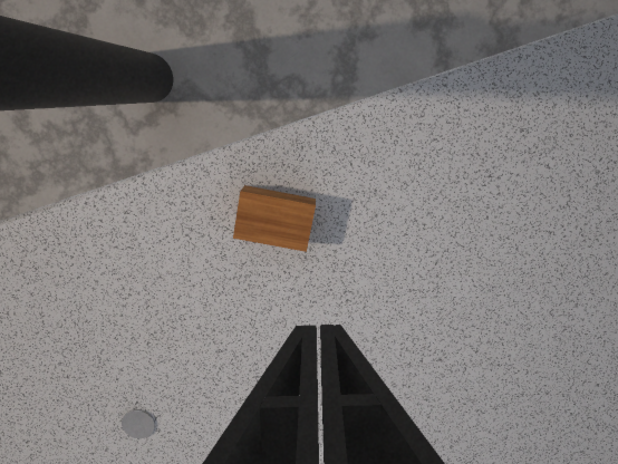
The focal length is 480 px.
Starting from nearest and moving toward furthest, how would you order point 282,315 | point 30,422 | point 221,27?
point 282,315 < point 30,422 < point 221,27

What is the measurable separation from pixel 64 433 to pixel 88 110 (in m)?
0.707

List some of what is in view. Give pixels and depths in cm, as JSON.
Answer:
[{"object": "block", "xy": [274, 218], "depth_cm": 31.6}, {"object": "coin", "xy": [137, 424], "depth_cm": 38.3}]

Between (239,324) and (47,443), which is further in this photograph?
(47,443)

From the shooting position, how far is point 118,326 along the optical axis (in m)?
0.362

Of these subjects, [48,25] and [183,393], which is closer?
[183,393]

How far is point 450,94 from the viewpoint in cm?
31.3

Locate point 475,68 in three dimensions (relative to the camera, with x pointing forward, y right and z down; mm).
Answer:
(308, 107, -105)

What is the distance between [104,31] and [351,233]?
778 mm

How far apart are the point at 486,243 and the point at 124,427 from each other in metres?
0.310

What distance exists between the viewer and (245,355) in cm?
36.7

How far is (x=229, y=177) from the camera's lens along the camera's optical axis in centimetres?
33.0

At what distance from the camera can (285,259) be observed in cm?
34.6

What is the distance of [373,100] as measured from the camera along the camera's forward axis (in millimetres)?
315

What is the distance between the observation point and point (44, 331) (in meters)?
0.364

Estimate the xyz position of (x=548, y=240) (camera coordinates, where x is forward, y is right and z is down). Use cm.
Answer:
(33.9, 16.9, 0.6)

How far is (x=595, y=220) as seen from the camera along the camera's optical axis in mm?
335

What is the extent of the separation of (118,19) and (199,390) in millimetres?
767
